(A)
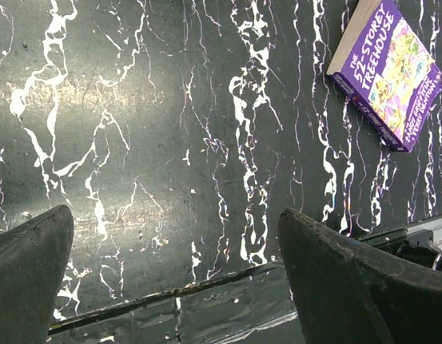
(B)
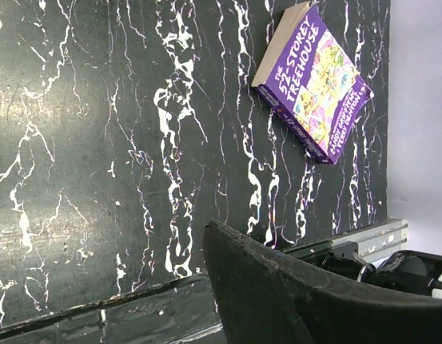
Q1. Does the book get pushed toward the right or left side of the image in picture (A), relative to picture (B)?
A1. right

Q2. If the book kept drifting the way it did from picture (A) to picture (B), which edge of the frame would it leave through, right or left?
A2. left

